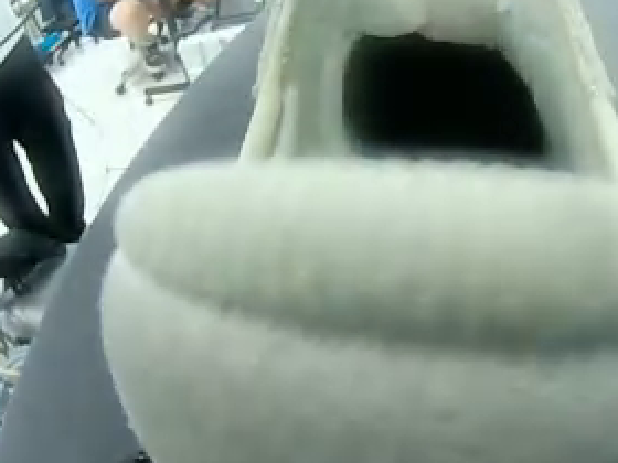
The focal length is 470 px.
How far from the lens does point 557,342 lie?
0.04 metres

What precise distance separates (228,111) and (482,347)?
279 millimetres

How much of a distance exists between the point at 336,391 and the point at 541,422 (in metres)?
0.02

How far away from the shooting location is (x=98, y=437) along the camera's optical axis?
0.15 meters

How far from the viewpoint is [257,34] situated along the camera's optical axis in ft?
1.28

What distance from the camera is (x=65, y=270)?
0.23 meters

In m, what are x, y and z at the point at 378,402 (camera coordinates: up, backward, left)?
(-0.015, -0.039, -0.006)

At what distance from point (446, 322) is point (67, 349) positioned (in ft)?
0.67

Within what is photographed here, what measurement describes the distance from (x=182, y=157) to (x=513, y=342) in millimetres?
255

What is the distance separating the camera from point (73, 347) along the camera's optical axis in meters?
0.19

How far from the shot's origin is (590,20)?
29.0 cm

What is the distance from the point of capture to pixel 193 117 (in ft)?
0.99

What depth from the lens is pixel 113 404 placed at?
16.3 centimetres

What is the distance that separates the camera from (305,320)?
4.2 cm

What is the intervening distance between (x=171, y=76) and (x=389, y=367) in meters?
2.57

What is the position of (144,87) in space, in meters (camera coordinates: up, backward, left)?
(0.794, -2.435, 0.965)

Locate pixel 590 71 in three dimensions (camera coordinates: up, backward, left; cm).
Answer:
(3.0, -6.8, -4.8)
